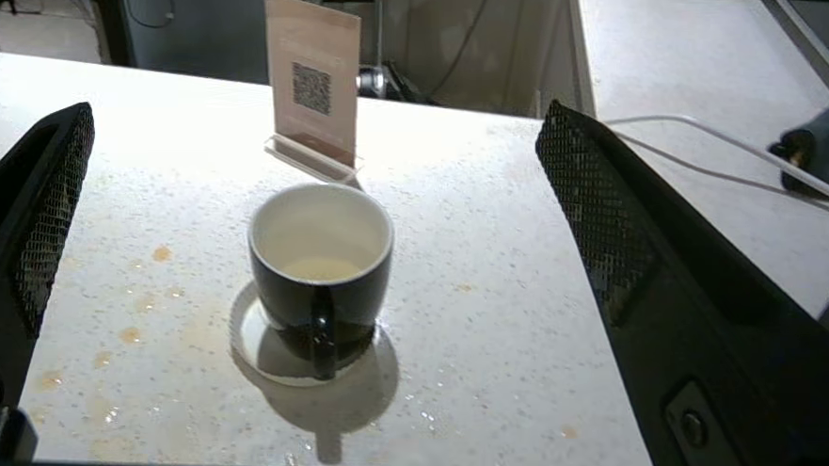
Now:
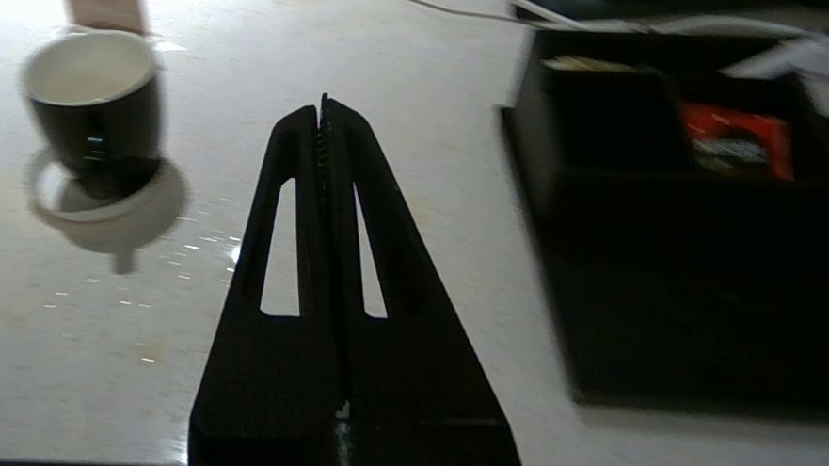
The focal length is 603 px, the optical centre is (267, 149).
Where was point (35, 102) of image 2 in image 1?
[260, 262]
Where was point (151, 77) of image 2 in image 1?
[388, 252]
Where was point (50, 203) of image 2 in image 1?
[252, 353]
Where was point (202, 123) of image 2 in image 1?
[412, 279]
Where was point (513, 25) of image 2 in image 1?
[785, 200]
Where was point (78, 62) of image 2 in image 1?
[302, 214]
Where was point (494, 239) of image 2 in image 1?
out of view
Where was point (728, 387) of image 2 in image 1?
out of view
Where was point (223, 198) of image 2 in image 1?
[438, 384]
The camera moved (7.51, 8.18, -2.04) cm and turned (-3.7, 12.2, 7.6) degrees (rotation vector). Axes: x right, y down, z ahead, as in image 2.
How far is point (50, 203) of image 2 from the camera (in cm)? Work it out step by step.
In image 1: (252, 353)
Lens distortion: small
Corrected for the turn = (252, 353) rotated by (3.7, -12.2, -7.6) degrees = (148, 323)
Disparity in y = 323 - 203 = 120 px
Pixels from centre = 323 - 149 = 174 px
Depth = (focal length · move down - pixels from centre · move ahead) / disparity = (603 · 8.18 - 174 · (-2.04)) / 120 = (4932.54 - (-354.96)) / 120 = 5287.5 / 120 = 44.1 cm
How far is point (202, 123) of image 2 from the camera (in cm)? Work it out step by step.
In image 1: (412, 279)
Lens distortion: small
Corrected for the turn = (412, 279) rotated by (3.7, -12.2, -7.6) degrees = (293, 224)
Disparity in y = 224 - 123 = 101 px
Pixels from centre = 224 - 149 = 75 px
Depth = (focal length · move down - pixels from centre · move ahead) / disparity = (603 · 8.18 - 75 · (-2.04)) / 101 = (4932.54 - (-153)) / 101 = 5085.54 / 101 = 50.4 cm
